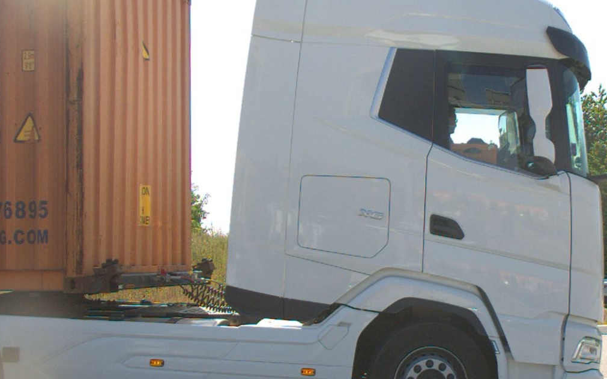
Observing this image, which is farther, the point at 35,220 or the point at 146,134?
the point at 146,134

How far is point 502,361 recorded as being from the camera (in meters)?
7.45

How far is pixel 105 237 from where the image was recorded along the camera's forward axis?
903cm

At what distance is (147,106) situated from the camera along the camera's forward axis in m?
9.93

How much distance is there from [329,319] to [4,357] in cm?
260

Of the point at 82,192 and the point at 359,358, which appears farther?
the point at 82,192

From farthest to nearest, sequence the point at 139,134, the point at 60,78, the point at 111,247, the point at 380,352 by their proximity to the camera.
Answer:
the point at 139,134 → the point at 111,247 → the point at 60,78 → the point at 380,352

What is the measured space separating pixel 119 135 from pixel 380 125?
3.00 m

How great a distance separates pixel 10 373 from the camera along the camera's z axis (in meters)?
7.86

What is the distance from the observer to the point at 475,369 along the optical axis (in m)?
7.52

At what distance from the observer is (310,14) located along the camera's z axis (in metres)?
7.72

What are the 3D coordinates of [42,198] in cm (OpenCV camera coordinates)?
(-207, 7, 793)

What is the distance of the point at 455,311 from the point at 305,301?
1203mm

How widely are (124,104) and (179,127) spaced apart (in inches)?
69.4

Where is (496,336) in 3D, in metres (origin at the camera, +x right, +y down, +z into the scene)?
(1.50, 1.09, 7.41)

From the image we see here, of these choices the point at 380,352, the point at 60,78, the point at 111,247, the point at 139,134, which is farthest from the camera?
the point at 139,134

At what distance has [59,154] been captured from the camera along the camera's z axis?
8188 millimetres

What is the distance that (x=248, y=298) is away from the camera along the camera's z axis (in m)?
7.64

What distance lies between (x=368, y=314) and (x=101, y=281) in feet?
7.44

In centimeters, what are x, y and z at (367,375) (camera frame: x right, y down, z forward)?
(49, 138, 747)

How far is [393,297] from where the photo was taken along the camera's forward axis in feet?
24.6

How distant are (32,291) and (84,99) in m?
1.72

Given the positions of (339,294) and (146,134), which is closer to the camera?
(339,294)
